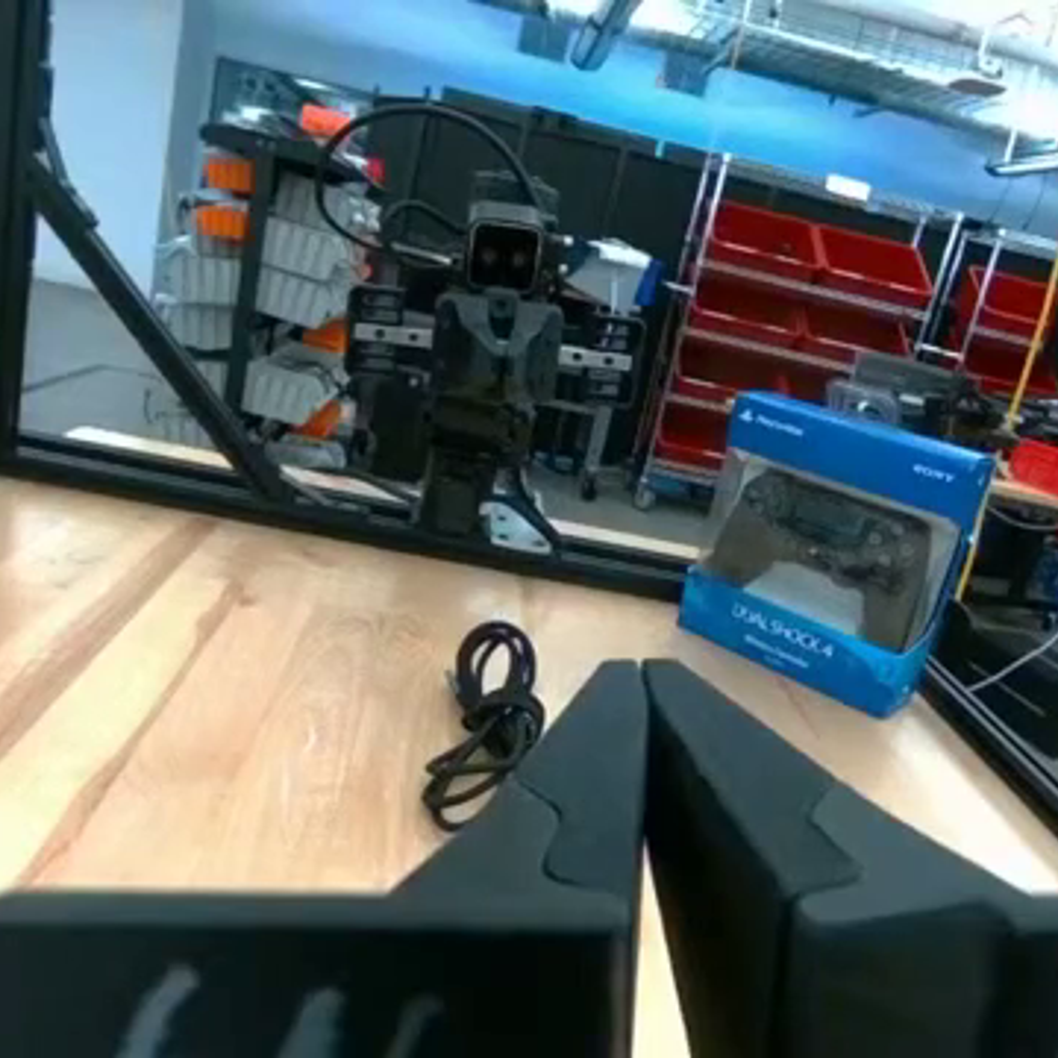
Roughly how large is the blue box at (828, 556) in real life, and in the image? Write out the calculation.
Actual size ≈ 18.1 cm
Opposite edges: (792, 674), (870, 421)
Size in pixels = sqrt((870 - 792)^2 + (674 - 421)^2) = 265 px
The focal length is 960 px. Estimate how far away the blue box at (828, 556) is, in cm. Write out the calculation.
Distance = focal length * actual size / size in pixels = 960 * 18.1 / 265 = 65.6 cm
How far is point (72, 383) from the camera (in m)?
3.524
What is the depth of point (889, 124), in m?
4.633
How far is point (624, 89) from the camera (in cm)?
451.2
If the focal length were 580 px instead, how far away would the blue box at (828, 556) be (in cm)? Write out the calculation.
Distance = focal length * actual size / size in pixels = 580 * 18.1 / 265 = 39.6 cm
